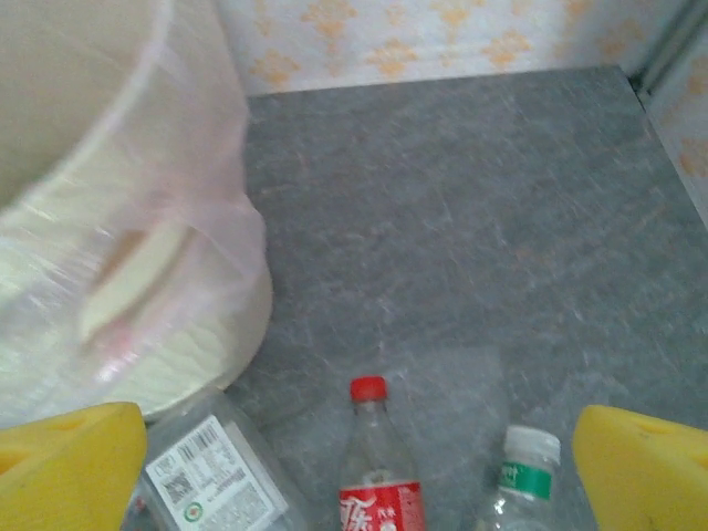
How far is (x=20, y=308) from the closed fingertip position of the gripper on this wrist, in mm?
124

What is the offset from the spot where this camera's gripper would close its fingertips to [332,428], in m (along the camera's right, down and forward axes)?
(-0.023, 0.111, 0.284)

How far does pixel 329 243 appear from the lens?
0.456m

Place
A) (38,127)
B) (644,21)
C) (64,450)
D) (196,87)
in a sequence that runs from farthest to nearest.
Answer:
(644,21) → (38,127) → (196,87) → (64,450)

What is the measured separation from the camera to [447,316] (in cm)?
42.0

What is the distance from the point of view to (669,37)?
52.2 cm

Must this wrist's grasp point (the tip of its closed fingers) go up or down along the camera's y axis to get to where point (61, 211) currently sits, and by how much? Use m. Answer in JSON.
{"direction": "up", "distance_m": 0.051}

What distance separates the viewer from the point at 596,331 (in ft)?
1.348

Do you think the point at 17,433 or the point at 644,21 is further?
the point at 644,21

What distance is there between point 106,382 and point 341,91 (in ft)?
1.514

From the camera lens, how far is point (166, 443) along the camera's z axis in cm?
32.6

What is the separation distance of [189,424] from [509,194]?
15.32 inches

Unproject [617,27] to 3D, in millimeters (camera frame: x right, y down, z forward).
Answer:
(316, -286, 521)

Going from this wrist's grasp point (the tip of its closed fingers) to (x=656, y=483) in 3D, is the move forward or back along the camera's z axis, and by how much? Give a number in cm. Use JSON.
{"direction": "back", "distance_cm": 2.3}

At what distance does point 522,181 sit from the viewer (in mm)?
488

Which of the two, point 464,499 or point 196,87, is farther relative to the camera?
point 464,499

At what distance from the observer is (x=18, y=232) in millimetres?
126

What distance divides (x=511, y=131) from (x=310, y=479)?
0.438 metres

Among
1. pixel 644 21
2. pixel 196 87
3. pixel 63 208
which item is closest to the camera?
pixel 63 208

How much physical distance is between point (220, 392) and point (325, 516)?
0.132 meters

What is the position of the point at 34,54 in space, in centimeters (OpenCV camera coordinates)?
(-22.8, -14.6, 30.2)

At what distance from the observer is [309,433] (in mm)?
376

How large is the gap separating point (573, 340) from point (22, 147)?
0.505 m

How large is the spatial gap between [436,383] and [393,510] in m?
0.124

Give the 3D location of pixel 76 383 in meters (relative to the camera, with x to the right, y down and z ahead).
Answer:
(-0.126, 0.054, 0.191)

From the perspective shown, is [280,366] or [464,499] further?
[280,366]

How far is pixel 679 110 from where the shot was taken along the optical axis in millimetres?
549
